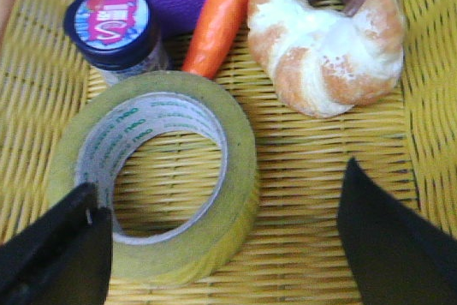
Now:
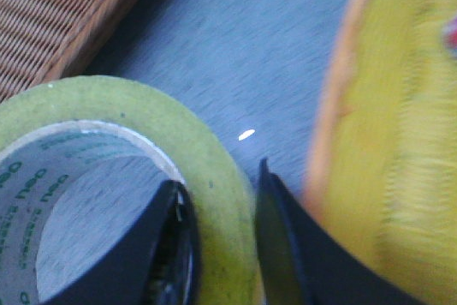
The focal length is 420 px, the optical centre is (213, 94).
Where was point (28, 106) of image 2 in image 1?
moved
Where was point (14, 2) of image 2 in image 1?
out of view
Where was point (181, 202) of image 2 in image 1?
on the gripper
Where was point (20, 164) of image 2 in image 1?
moved
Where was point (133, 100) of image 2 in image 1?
moved
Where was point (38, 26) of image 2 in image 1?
out of view
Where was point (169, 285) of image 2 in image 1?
on the gripper
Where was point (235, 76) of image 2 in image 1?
out of view
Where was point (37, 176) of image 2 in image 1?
moved
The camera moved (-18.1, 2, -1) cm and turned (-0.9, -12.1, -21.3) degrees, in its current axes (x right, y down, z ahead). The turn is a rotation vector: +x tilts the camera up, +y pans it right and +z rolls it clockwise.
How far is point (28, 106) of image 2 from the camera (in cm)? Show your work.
Same point in image 1: it moved, so can't triangulate
Depth by eye ≈ 13.2 cm
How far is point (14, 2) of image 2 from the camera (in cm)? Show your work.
Same point in image 1: out of view, so can't triangulate
Depth by eye ≈ 42.2 cm
